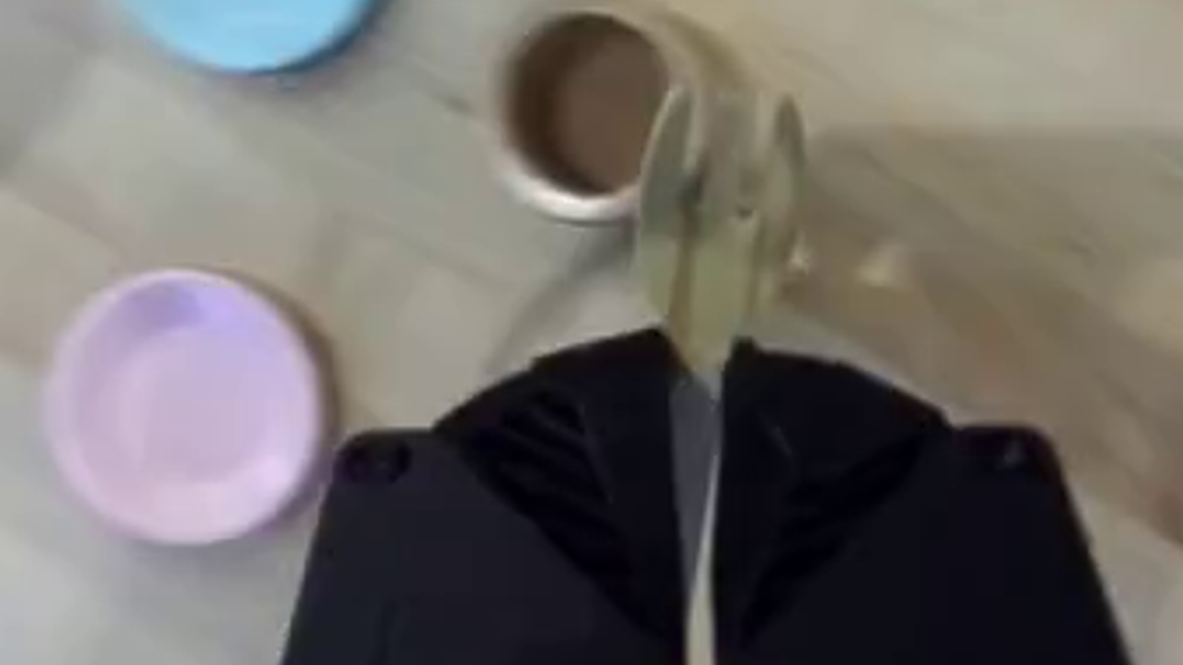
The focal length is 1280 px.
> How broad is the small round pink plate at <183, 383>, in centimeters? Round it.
8cm
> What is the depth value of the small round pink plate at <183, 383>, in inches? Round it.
15in
